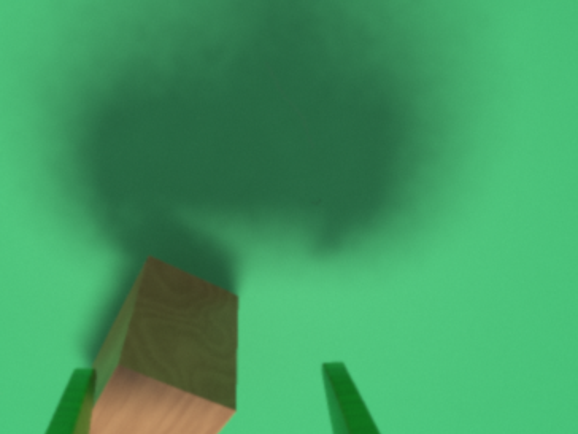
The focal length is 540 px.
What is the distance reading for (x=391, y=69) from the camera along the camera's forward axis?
167 millimetres

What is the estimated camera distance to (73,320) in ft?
0.66

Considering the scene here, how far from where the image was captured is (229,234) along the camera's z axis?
7.46 inches

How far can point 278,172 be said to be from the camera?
180mm

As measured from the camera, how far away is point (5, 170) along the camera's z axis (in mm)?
171

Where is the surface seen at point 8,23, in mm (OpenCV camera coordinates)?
(-88, -63, 149)

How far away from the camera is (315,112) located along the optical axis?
172 millimetres

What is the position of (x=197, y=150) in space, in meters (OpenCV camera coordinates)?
(-0.030, -0.022, 0.174)

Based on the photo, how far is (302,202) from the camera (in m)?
0.19

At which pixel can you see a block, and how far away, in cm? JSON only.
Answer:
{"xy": [161, 385], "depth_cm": 14.3}

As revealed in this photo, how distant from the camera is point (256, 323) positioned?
0.21 meters
